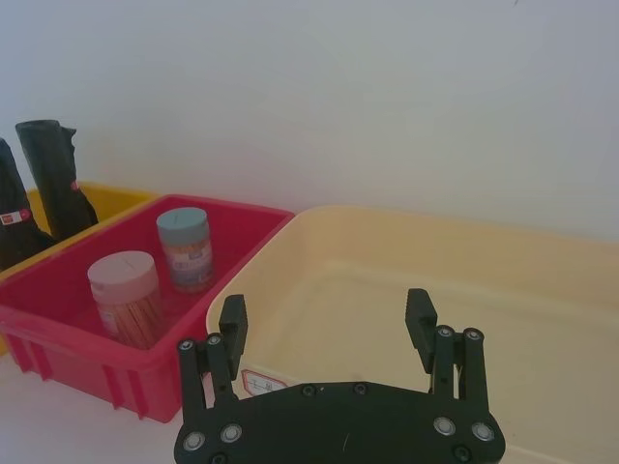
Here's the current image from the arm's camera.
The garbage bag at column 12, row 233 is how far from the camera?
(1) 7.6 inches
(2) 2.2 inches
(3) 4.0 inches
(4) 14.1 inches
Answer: (4) 14.1 inches
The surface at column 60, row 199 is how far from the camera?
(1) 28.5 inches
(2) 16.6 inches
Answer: (2) 16.6 inches
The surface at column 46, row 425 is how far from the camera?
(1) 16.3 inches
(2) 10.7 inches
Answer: (2) 10.7 inches
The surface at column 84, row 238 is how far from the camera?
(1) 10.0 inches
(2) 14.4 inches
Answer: (2) 14.4 inches
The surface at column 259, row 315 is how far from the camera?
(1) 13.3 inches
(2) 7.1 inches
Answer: (1) 13.3 inches
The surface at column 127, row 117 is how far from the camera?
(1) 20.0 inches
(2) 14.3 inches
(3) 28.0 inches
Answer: (1) 20.0 inches
